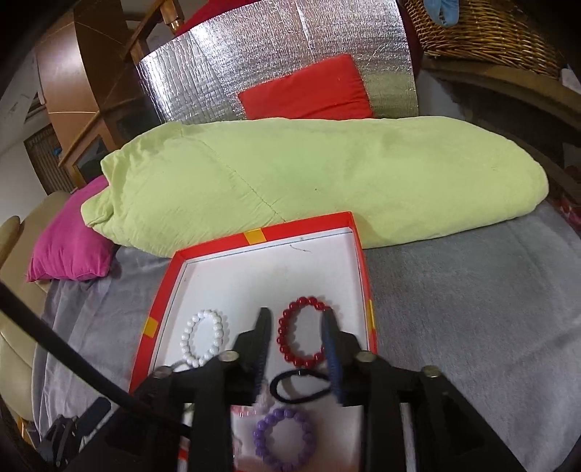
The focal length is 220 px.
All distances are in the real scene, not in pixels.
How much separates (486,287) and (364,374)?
0.206 meters

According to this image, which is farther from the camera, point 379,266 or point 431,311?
point 379,266

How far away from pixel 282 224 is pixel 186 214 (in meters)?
0.134

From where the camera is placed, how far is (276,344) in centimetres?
19.7

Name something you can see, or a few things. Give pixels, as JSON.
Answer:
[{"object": "black elastic hair tie", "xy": [301, 386]}, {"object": "dark red beaded bracelet", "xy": [303, 331]}]

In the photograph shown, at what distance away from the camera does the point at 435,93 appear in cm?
54.8

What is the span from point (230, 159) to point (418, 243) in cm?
25.3

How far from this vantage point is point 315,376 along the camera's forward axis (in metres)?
0.162

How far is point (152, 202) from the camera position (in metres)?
0.268

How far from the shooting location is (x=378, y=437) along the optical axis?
4.2cm

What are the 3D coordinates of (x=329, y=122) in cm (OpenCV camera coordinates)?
(5.2, -20.0, 29.0)

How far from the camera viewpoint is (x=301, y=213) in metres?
0.260

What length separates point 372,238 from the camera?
0.248m

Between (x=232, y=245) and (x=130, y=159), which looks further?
(x=130, y=159)

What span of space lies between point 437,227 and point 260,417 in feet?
0.881

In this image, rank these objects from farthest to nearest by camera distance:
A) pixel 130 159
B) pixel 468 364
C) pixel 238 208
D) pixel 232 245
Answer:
pixel 130 159 > pixel 232 245 > pixel 238 208 > pixel 468 364

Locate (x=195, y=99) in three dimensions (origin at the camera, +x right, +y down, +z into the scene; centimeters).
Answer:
(-37.6, -59.7, 63.2)

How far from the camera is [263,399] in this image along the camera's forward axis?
162mm
